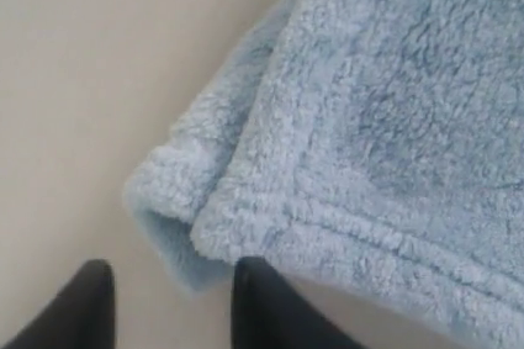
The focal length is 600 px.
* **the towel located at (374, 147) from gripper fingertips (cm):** 7.4
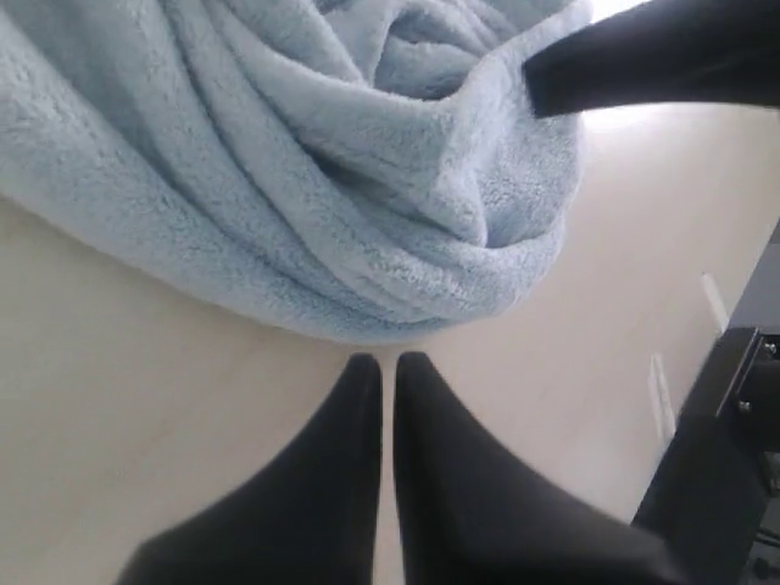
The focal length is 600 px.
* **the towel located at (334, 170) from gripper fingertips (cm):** 10.8
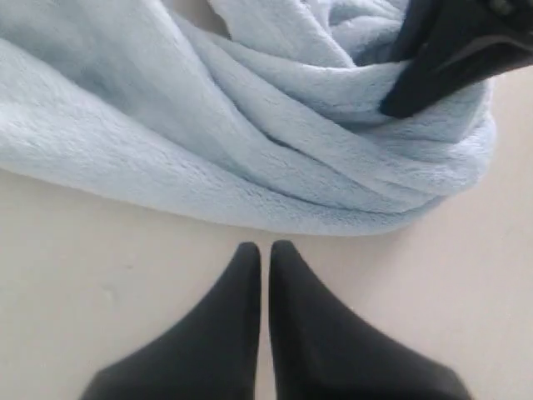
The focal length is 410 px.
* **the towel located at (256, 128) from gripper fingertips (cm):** 13.1
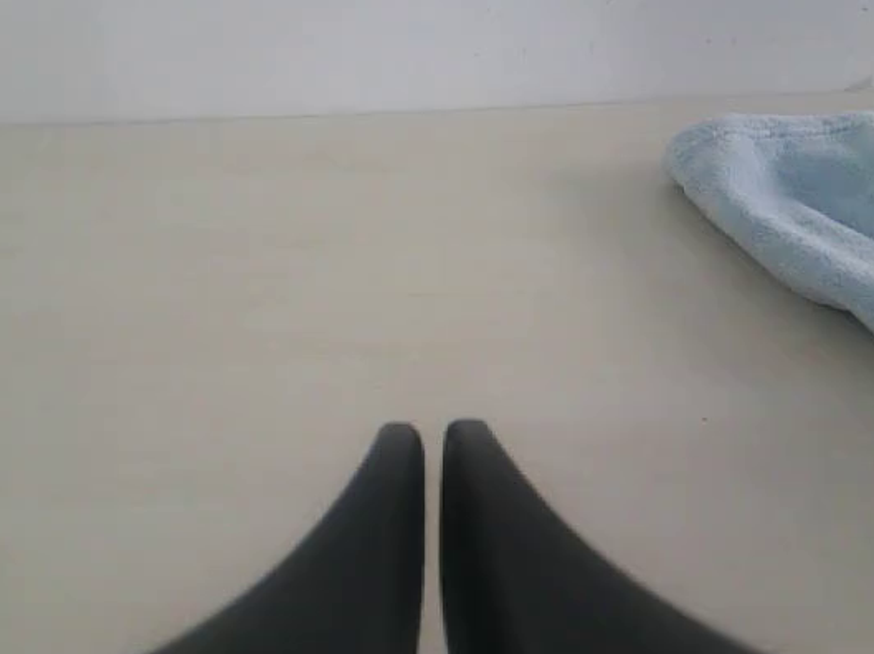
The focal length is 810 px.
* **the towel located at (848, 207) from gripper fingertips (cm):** 41.3
